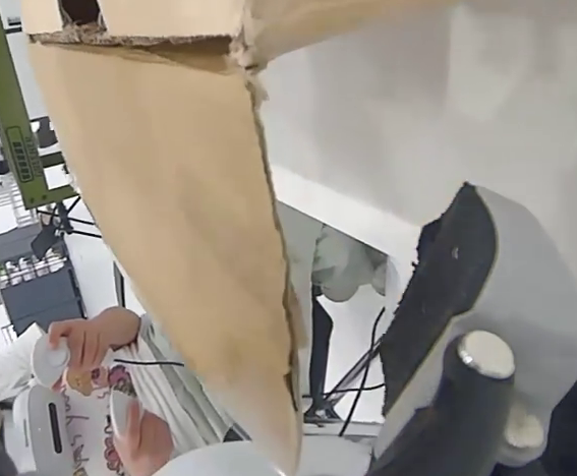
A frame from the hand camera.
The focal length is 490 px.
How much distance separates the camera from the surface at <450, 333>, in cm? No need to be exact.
9 cm

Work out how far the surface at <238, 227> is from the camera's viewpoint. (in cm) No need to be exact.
12 cm

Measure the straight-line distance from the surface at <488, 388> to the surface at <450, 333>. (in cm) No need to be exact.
1 cm

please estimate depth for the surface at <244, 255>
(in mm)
123 mm

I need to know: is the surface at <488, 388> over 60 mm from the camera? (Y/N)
Y

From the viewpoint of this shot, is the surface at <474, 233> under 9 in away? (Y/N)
Y

